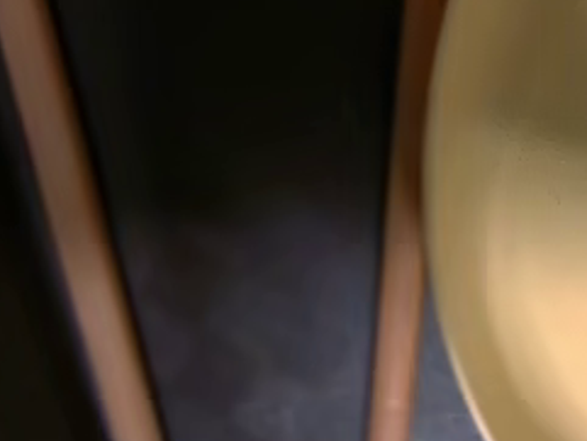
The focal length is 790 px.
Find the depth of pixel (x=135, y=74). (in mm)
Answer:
134
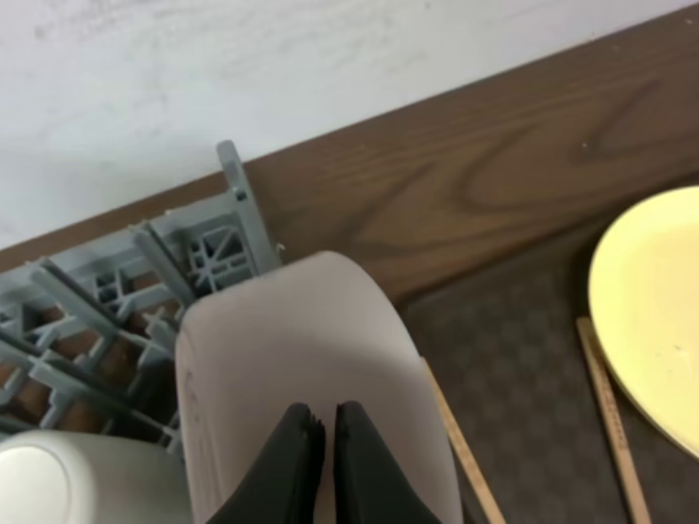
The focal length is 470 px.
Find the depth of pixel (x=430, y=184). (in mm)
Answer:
354
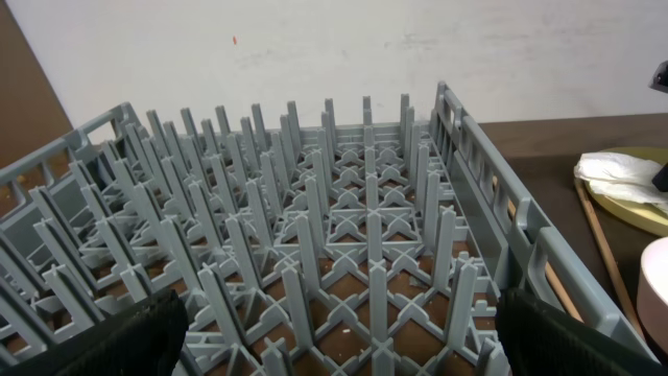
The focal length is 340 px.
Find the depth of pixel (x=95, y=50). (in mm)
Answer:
554
